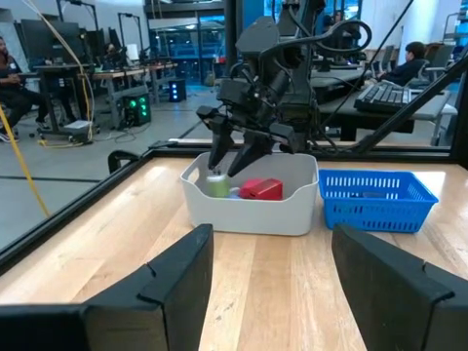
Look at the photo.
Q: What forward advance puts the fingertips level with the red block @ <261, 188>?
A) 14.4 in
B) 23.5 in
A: A) 14.4 in
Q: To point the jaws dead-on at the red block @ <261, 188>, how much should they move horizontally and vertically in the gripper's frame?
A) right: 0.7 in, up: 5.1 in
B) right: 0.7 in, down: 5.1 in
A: B) right: 0.7 in, down: 5.1 in
